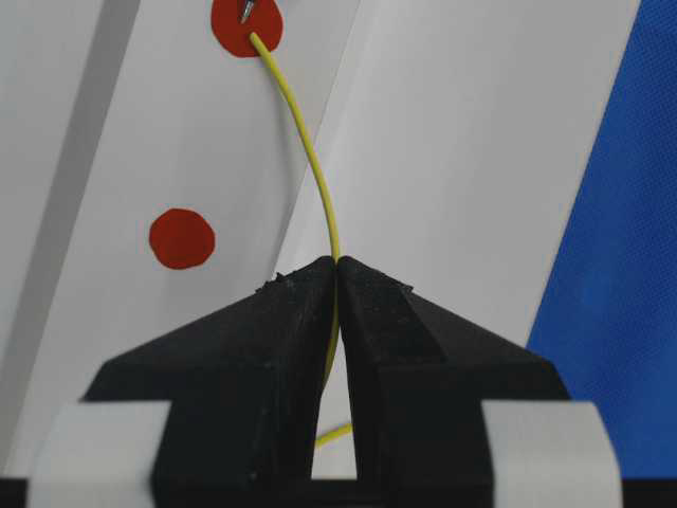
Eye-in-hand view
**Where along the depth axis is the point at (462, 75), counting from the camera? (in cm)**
20.0

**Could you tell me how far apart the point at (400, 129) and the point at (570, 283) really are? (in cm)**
7.8

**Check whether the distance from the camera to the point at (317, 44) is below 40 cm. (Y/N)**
Y.

